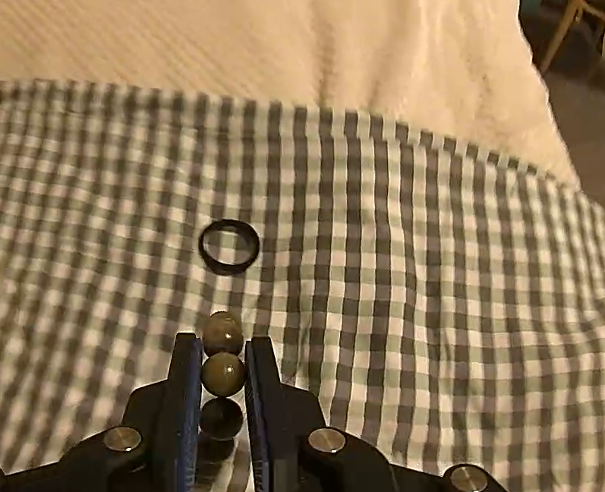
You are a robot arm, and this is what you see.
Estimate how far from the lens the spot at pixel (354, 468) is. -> 7.3 cm.
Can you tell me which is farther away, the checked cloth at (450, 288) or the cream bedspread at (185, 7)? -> The cream bedspread.
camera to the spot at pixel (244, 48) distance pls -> 35.6 cm.
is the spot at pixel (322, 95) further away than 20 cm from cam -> Yes.
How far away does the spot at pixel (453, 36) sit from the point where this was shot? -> 39.5 cm.
